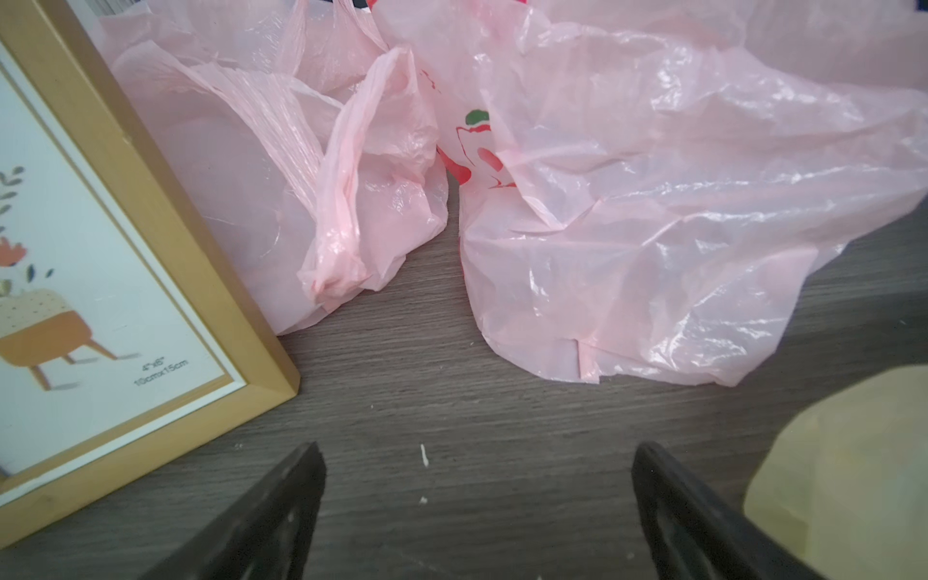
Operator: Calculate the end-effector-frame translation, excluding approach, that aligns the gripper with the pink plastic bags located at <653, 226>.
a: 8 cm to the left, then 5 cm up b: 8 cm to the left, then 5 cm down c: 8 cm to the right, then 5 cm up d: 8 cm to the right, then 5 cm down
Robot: c
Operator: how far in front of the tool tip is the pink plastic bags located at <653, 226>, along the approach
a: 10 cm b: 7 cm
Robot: b
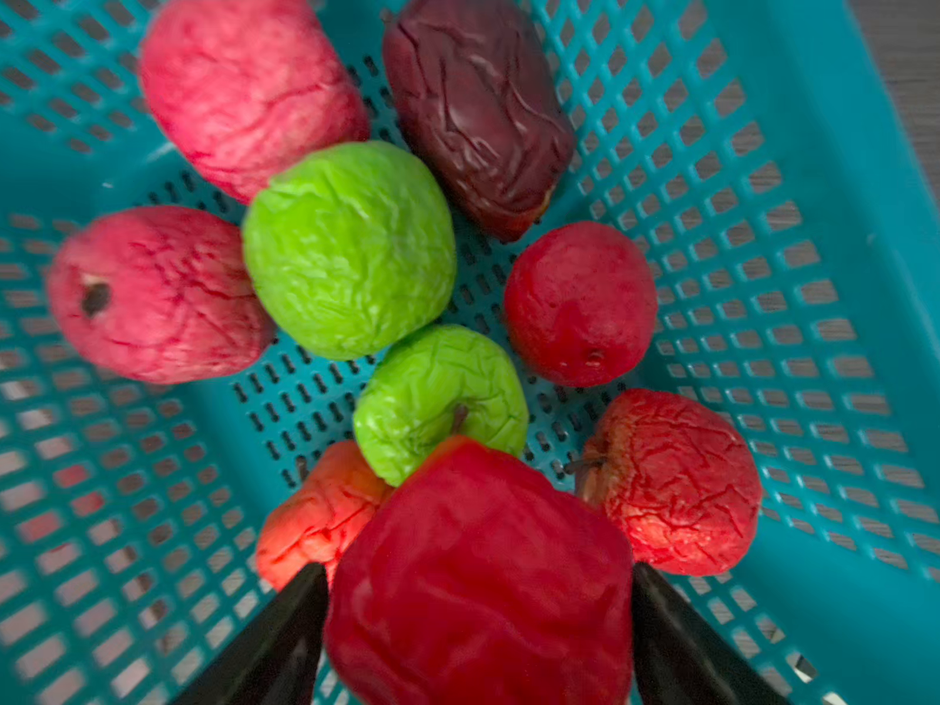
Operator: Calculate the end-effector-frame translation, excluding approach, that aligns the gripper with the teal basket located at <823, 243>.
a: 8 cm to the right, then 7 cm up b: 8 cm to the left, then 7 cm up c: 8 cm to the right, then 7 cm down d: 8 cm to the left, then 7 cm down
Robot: a
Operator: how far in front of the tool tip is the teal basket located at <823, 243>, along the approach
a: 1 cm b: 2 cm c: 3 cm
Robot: c
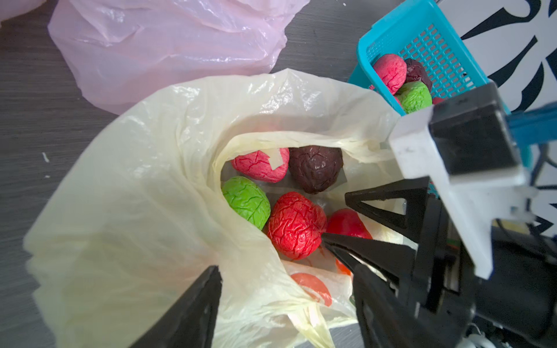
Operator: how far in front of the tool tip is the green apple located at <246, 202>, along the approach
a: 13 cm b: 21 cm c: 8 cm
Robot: c
